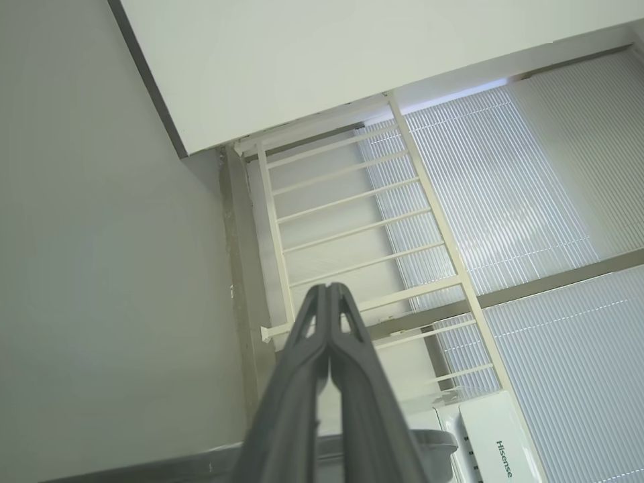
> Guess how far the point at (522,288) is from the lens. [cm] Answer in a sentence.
Seen from the camera, the point at (522,288) lies at a depth of 159.7 cm.
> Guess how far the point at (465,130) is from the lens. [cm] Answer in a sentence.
Seen from the camera, the point at (465,130) lies at a depth of 181.2 cm.
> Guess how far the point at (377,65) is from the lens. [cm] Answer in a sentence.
Seen from the camera, the point at (377,65) lies at a depth of 119.7 cm.
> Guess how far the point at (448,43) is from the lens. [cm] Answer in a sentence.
Seen from the camera, the point at (448,43) lies at a depth of 116.2 cm.
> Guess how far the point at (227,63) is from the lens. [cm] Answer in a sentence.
Seen from the camera, the point at (227,63) lies at a depth of 119.1 cm.
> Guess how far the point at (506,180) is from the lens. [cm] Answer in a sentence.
Seen from the camera, the point at (506,180) lies at a depth of 172.7 cm.
